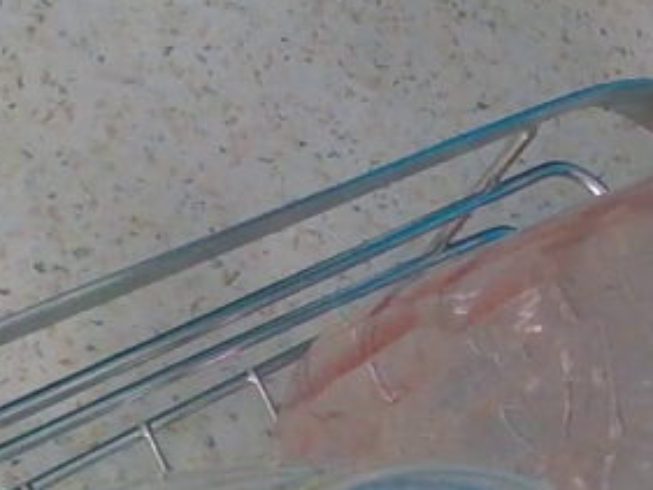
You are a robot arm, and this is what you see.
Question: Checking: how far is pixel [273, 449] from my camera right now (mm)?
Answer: The depth is 247 mm.

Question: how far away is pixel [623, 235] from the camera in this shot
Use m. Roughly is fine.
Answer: 0.12 m, roughly.

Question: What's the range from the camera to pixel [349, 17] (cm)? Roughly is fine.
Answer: Maybe 31 cm.

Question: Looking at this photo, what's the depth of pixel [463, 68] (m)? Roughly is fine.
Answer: 0.32 m, roughly.

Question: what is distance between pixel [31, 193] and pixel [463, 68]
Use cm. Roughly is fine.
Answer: I get 16 cm.

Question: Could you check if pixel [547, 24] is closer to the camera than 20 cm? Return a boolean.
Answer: False

